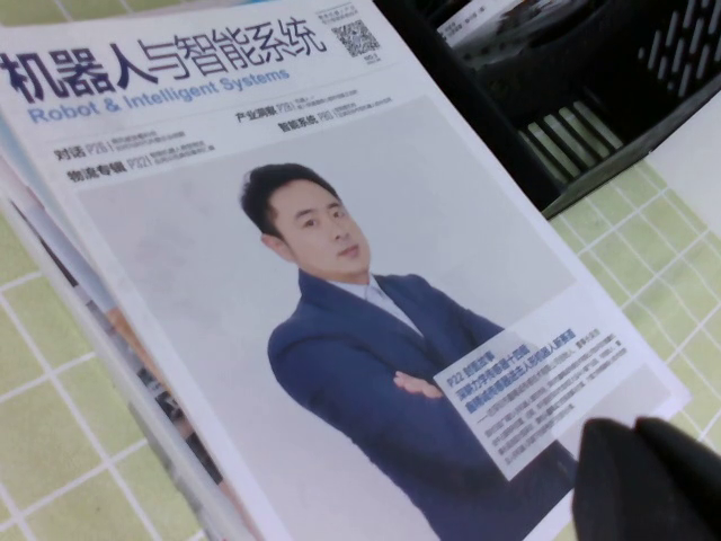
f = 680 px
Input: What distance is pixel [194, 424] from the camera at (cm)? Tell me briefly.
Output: Seen from the camera, pixel [194, 424] lies at a depth of 23.1 cm.
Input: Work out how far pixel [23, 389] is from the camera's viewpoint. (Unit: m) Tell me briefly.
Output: The distance from the camera to pixel [23, 389] is 0.302 m.
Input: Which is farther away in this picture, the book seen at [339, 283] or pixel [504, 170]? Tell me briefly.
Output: For the book seen at [339, 283] versus pixel [504, 170], the deeper object is pixel [504, 170].
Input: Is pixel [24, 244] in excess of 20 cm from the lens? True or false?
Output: true
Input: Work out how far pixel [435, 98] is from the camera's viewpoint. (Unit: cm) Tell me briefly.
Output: The camera is separated from pixel [435, 98] by 36.3 cm.
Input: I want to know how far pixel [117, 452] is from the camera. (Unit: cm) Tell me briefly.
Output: Looking through the camera, pixel [117, 452] is about 30.5 cm away.
